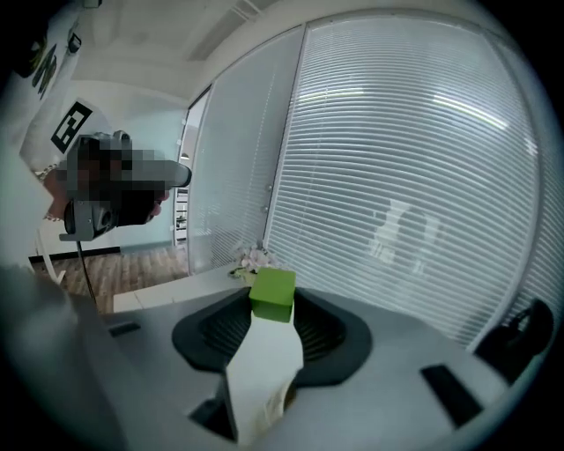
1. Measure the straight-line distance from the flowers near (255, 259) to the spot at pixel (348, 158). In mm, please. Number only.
489
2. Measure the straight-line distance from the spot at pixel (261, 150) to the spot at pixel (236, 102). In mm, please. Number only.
526
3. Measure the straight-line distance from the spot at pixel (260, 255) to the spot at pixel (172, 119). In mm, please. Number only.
2374
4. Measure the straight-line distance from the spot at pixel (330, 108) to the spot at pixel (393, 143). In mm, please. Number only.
270
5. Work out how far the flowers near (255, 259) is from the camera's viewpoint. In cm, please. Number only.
48.3
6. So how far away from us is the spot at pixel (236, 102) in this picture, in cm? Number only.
71.2
